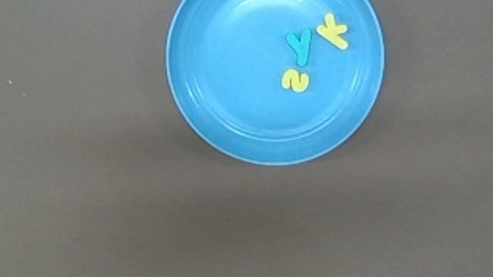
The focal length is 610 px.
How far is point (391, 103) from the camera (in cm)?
58.1
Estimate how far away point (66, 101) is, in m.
0.59
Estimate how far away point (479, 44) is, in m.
0.57
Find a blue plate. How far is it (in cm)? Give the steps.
Location: (273, 81)
Edge pixels: (167, 57), (383, 57)
Apparent size = 383 - 167 = 216 px
Actual size ≈ 19.6 cm
Distance from the camera = focal length × actual size / apparent size = 610 × 19.6 / 216 = 55.4 cm
